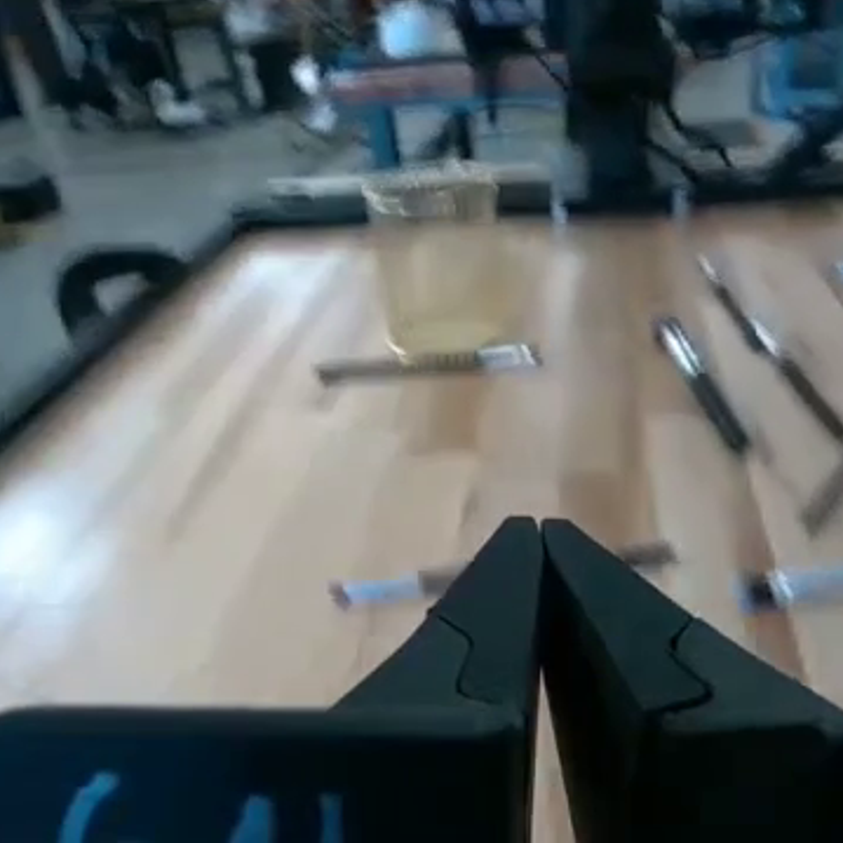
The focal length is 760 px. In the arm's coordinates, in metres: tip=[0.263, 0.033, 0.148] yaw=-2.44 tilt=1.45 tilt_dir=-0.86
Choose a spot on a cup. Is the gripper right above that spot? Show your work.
Cup: at (430, 205)
Spot straight below the gripper: below the image
Offset right in the image ~ -0.043 m
Offset up in the image ~ 0.390 m
Image right, in the arm's axes = (cos(yaw), sin(yaw)) = (cos(-2.44), sin(-2.44)) = (-0.764, -0.645)
Image up, in the arm's axes = (-sin(yaw), cos(yaw)) = (0.645, -0.764)
Move = offset right * image right + offset up * image up = -0.043 * (-0.764, -0.645) + 0.390 * (0.645, -0.764) = (0.284, -0.270) m
New position = tip + move = (0.263, 0.033) + (0.284, -0.270) = (0.547, -0.237) m
Distance to move = sqrt(0.284**2 + (-0.270)**2) = 0.392 m
Lined up (within 0.02 m)? 0.392 >= 0.02, so no
